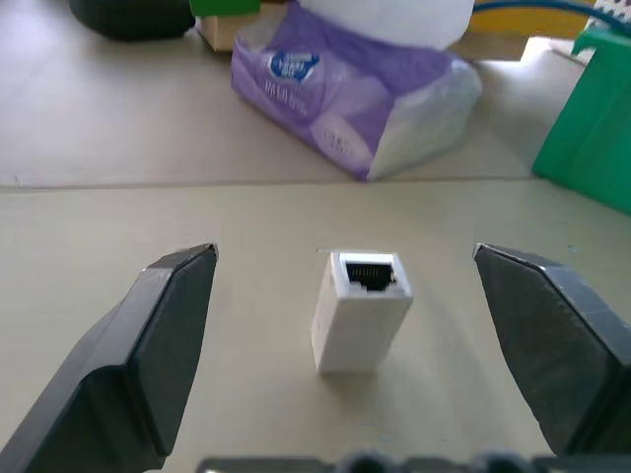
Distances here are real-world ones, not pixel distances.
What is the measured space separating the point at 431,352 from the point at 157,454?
9.3 centimetres

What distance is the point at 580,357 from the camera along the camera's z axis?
0.07 metres

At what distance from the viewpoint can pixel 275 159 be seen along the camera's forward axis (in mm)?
215

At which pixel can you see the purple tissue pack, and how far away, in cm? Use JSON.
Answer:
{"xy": [335, 103], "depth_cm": 20.2}

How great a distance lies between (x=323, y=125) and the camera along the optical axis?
0.21 meters

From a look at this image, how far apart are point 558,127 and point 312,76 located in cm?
14.1

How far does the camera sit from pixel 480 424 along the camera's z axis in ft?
0.38

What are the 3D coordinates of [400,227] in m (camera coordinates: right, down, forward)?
(0.040, -0.005, 0.185)

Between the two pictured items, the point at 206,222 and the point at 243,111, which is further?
the point at 243,111

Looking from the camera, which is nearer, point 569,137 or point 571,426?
point 571,426

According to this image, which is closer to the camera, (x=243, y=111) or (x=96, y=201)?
(x=96, y=201)

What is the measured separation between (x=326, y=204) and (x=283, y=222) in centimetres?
2.6

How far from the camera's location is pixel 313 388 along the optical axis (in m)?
0.12

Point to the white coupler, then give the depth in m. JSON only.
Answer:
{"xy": [361, 309], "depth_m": 0.107}

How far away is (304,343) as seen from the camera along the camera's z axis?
131mm

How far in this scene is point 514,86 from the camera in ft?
1.15

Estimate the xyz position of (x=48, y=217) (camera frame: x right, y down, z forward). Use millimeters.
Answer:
(-114, -9, 164)

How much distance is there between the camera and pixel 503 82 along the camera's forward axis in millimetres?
356

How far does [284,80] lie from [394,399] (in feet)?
0.58
